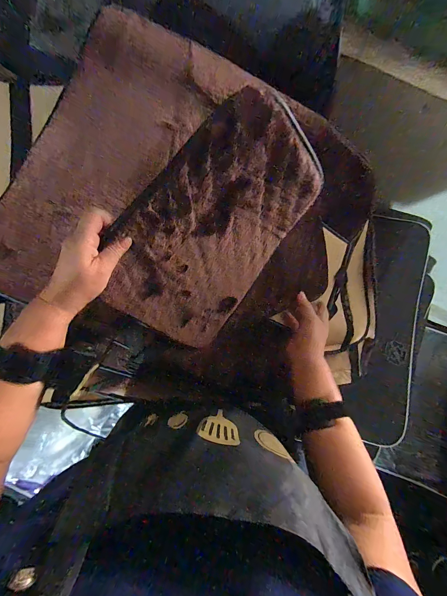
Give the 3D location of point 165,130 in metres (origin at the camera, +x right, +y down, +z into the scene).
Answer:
(-0.089, -0.259, 0.410)

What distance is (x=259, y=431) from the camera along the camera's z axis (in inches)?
13.35

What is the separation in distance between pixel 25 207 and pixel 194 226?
0.235m

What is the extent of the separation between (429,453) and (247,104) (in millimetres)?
1369

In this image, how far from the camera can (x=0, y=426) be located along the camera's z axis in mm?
280

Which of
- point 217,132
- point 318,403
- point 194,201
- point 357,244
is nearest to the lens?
point 217,132

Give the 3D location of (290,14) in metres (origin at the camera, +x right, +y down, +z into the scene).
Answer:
(0.104, -0.441, 0.413)

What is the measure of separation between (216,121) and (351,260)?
43.2 cm

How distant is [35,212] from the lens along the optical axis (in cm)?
37.2

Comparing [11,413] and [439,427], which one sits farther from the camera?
[439,427]

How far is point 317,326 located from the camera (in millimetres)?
415

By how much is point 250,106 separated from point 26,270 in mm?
368

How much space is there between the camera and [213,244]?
0.369 m

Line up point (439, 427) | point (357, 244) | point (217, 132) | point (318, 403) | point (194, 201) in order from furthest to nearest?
point (439, 427) > point (357, 244) > point (318, 403) > point (194, 201) > point (217, 132)

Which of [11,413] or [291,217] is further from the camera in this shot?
[291,217]

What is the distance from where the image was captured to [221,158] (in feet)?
0.982

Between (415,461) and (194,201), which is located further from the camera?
(415,461)

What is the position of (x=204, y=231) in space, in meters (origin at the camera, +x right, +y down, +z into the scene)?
(-0.025, -0.089, 0.355)

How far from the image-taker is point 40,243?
0.386m

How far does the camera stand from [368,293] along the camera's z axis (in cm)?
60.4

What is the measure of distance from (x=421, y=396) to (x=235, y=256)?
1192 millimetres

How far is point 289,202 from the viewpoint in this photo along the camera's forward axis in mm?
371

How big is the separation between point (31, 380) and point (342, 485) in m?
0.374
